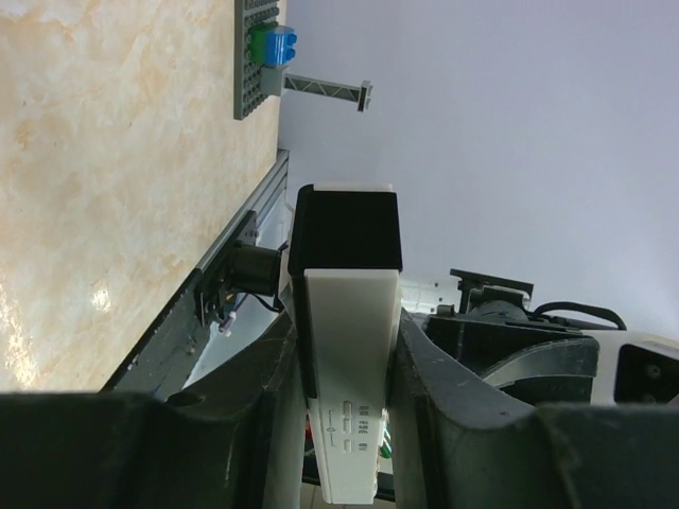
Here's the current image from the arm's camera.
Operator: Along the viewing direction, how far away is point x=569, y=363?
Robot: 260 mm
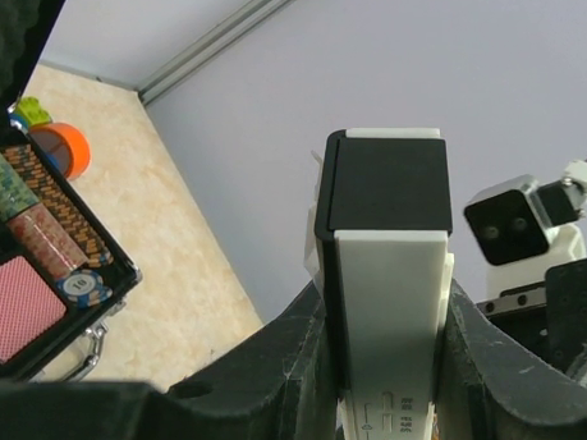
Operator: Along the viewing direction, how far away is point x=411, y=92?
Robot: 845 mm
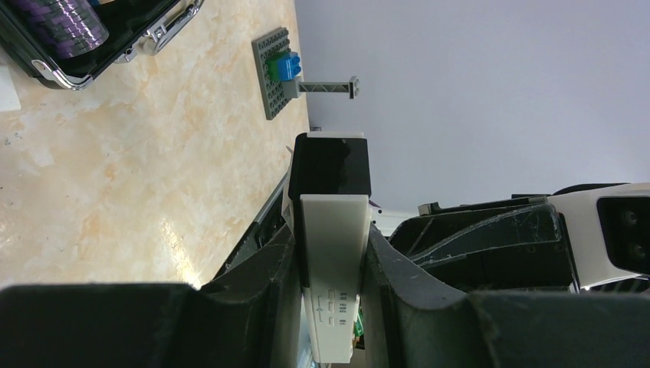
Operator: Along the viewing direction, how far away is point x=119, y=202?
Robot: 298 mm
